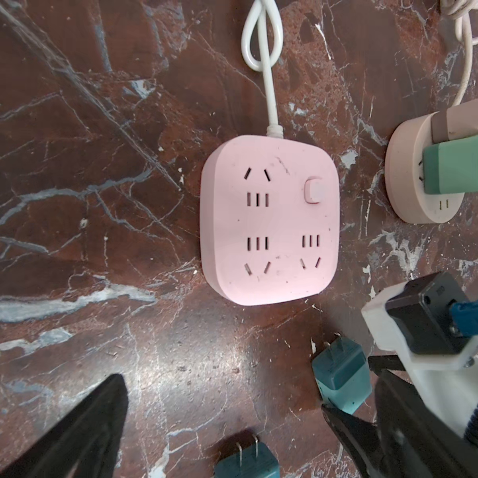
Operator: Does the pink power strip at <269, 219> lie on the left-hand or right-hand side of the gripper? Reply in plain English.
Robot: My answer: right.
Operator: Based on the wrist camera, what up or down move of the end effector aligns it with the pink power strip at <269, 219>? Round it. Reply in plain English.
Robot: I'd say 2 centimetres up.
